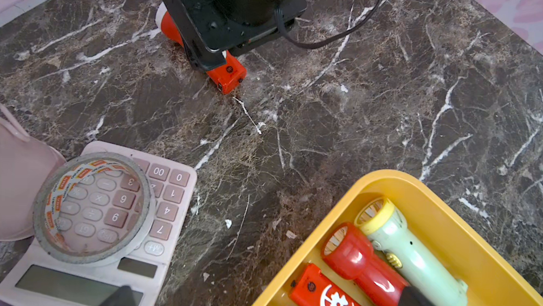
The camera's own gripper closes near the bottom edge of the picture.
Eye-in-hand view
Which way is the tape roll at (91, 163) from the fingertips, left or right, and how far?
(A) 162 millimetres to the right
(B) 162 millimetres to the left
(B) 162 millimetres to the left
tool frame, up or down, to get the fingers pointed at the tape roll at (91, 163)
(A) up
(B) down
(B) down
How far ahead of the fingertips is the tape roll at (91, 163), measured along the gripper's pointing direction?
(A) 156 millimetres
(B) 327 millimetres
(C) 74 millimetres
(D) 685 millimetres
(A) 156 millimetres
